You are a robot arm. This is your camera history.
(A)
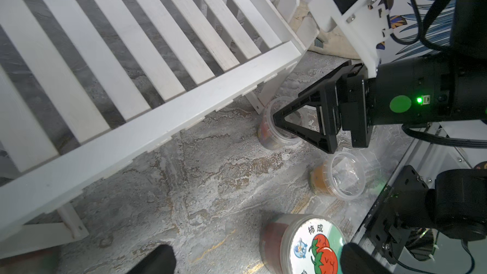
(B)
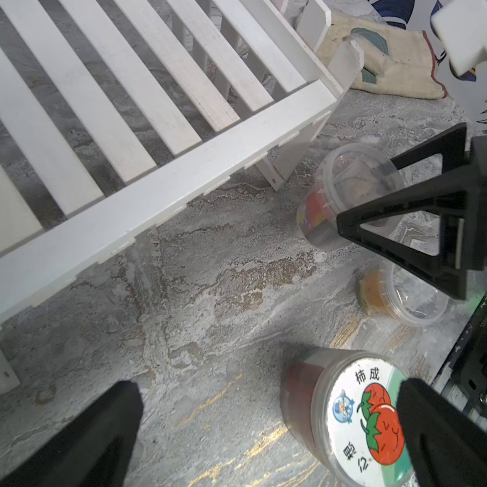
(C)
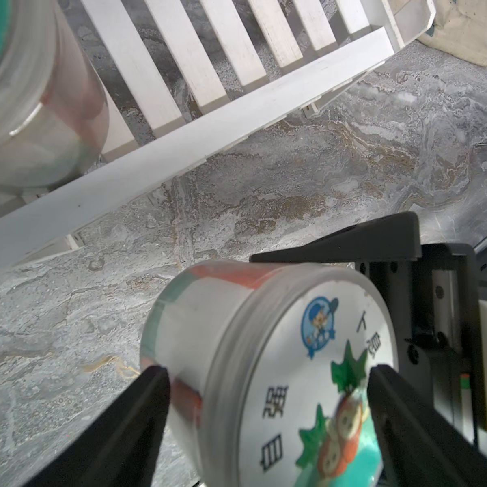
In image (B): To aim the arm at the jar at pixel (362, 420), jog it six centimetres right and eleven centimetres down.
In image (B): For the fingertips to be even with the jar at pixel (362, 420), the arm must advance six centimetres.
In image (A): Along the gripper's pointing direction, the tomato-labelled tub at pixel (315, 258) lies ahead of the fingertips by seven centimetres.
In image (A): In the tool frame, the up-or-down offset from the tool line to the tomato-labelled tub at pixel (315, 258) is ten centimetres down.
